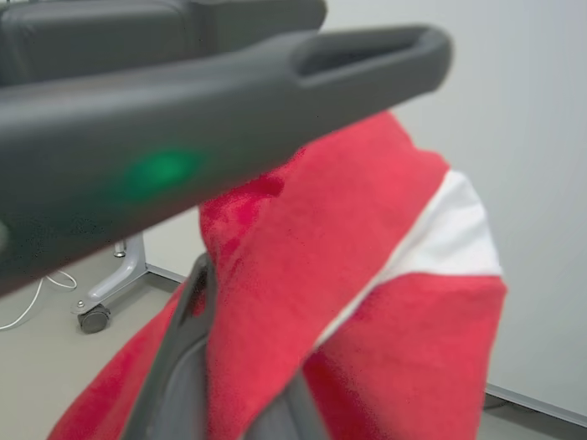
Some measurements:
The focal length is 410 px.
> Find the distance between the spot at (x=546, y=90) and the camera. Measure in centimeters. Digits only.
51.7
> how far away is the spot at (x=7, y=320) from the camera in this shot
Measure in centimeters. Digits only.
80.3
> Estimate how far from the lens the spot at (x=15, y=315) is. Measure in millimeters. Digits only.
816
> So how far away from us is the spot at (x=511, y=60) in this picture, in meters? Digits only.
0.520
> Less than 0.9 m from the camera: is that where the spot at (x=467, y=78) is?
yes
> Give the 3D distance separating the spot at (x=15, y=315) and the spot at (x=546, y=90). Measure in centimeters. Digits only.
101.8
